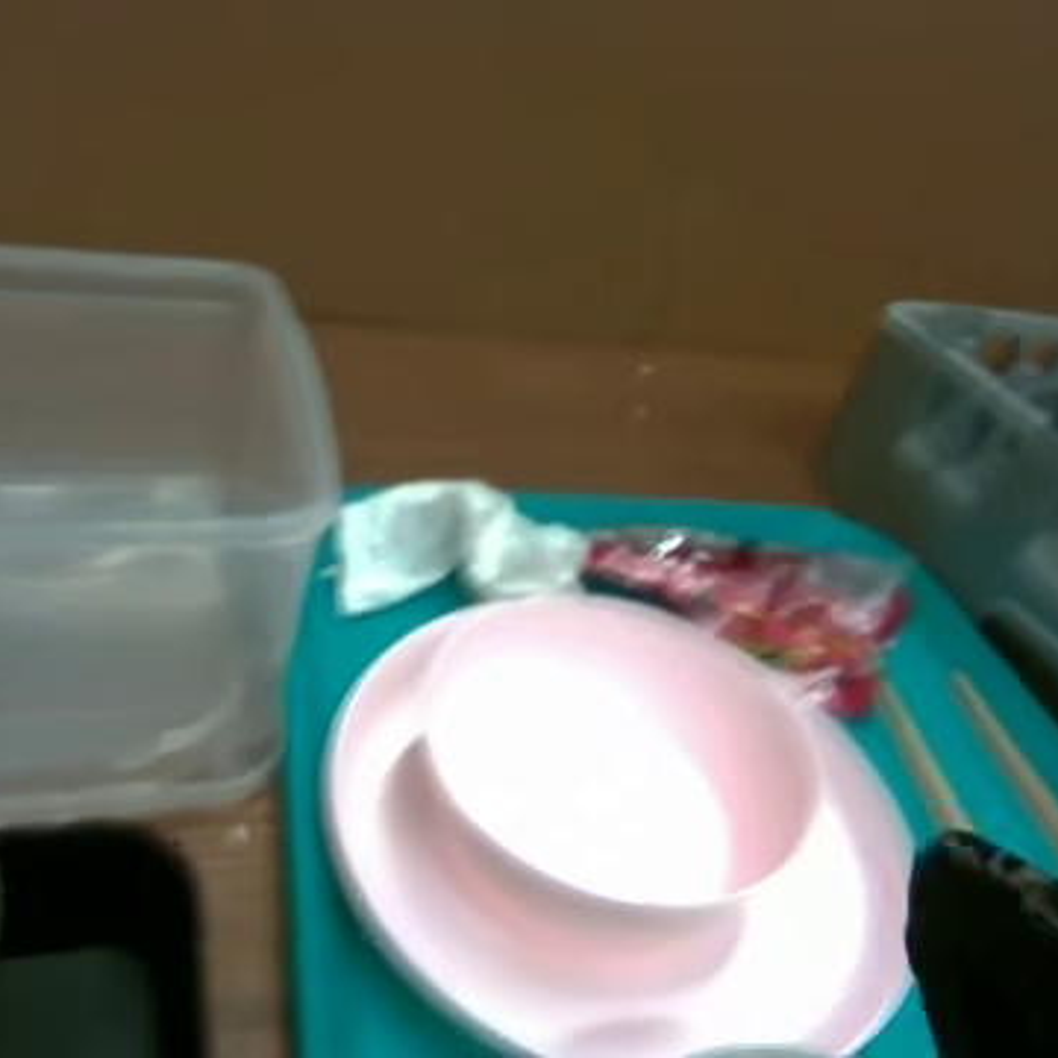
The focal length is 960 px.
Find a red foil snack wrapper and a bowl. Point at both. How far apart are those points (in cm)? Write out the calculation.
Red foil snack wrapper: at (812, 606), depth: about 38.3 cm
Bowl: at (621, 753), depth: about 33.0 cm
Gap across the image: about 9.8 cm
Depth gap = 38.3 - 33.0 = 5.3 cm
Total distance = sqrt(gap across the image^2 + depth gap^2) = sqrt(9.8^2 + 5.3^2) = 11.1 cm
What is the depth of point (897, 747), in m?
0.372
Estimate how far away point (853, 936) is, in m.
0.279
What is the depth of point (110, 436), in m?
0.396
